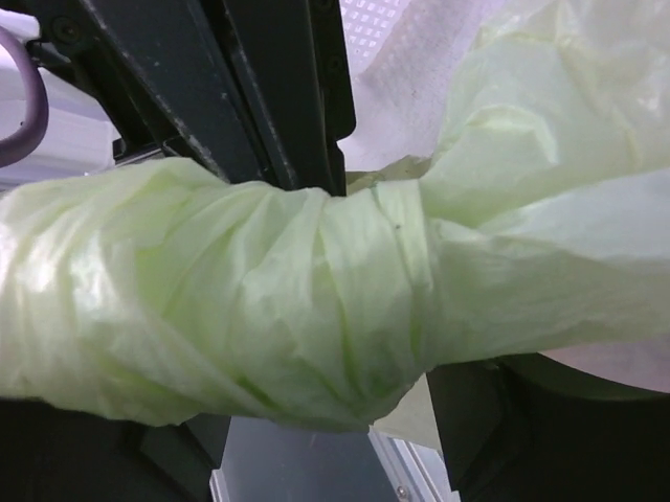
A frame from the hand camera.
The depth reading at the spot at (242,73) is 7.9 centimetres.
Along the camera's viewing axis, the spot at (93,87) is 11.1 centimetres out.
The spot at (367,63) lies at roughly 41.0 centimetres from the camera.
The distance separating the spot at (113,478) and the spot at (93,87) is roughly 9.8 centimetres.
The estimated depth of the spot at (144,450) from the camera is 7.0 centimetres.
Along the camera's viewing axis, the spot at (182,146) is 10.5 centimetres out.
